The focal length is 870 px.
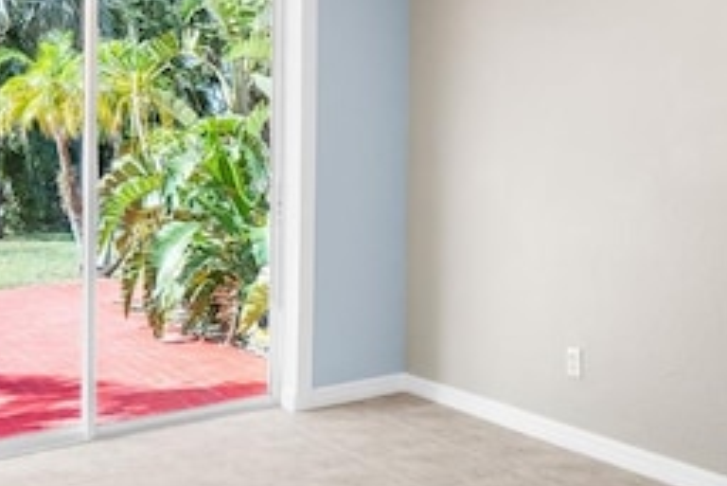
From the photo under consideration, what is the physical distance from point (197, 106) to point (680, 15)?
2872 mm

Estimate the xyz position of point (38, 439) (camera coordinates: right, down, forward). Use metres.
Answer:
(-1.39, 0.83, 3.82)

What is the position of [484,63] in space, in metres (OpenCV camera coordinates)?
(0.59, -0.88, 4.20)

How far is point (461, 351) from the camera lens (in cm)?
443

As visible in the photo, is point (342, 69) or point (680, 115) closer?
point (680, 115)

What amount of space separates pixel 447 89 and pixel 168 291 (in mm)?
2111

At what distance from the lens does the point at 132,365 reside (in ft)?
16.6

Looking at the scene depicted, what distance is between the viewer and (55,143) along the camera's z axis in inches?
153

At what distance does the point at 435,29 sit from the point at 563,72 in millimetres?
883

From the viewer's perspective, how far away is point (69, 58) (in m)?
3.83

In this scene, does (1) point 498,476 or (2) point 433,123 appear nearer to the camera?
(1) point 498,476

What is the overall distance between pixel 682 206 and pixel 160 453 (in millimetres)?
2354

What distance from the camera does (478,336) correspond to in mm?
4330

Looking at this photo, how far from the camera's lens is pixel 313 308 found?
439 cm

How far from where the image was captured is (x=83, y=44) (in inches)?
149

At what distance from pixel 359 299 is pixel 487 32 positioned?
4.92 ft

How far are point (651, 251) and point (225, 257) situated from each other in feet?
8.56

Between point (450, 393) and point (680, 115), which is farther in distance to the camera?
point (450, 393)

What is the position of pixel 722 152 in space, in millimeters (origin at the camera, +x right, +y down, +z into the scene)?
(1336, -344, 3235)

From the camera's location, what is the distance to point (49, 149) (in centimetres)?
389

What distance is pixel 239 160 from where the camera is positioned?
16.5 feet
